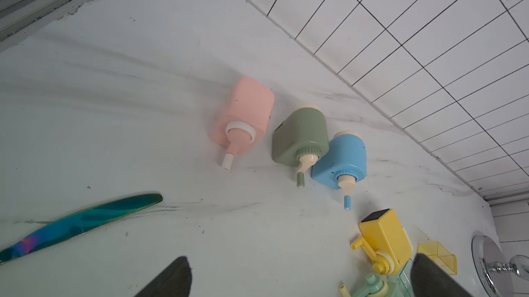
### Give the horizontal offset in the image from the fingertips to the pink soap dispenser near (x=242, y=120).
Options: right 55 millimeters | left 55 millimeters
left 55 millimeters

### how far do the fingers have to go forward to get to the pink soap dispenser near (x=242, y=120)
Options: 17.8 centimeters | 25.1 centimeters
17.8 centimeters

